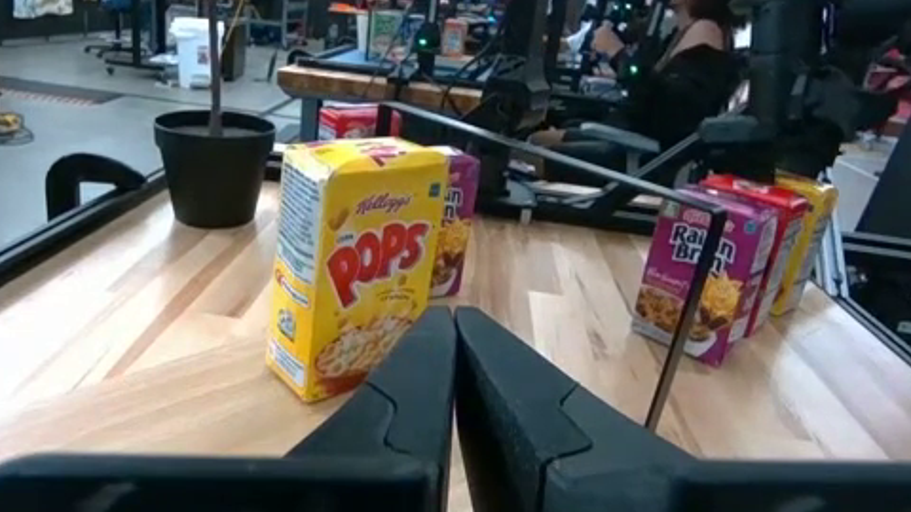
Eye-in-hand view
> Direction check: does moving the yellow box @ (363, 186) to the purple box @ (729, 292) mean going left or right in the image?
right
> The purple box @ (729, 292) is the target. Does the yellow box @ (363, 186) need to go farther from the camera or closer to it to reach it? Answer with one word.
farther
